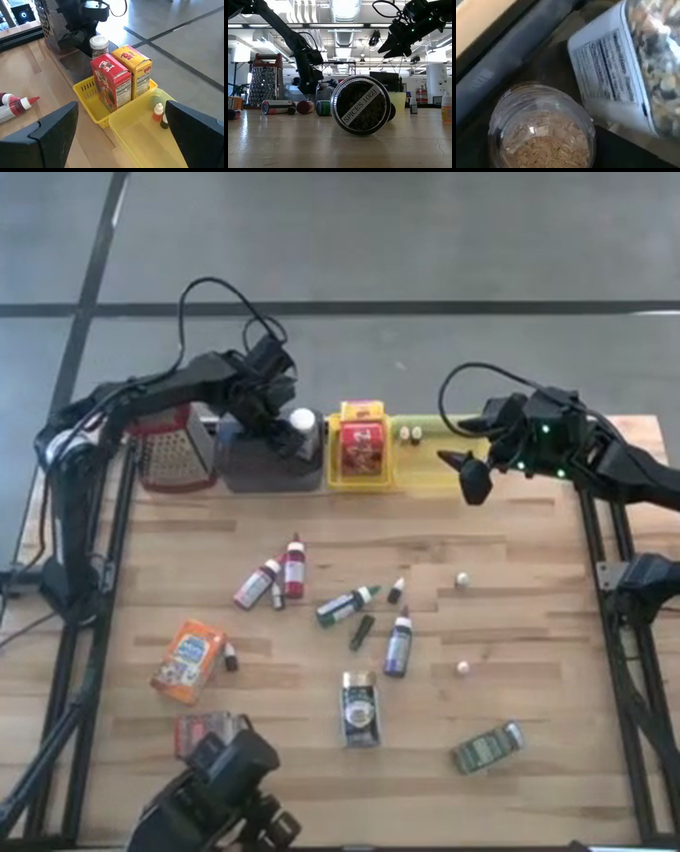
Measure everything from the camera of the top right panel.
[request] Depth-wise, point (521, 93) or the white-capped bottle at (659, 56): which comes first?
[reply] The white-capped bottle at (659, 56)
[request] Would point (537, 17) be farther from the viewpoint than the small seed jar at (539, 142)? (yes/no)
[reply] Yes
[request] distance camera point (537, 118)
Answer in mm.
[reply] Around 86 millimeters
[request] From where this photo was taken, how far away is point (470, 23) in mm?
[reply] Around 97 millimeters
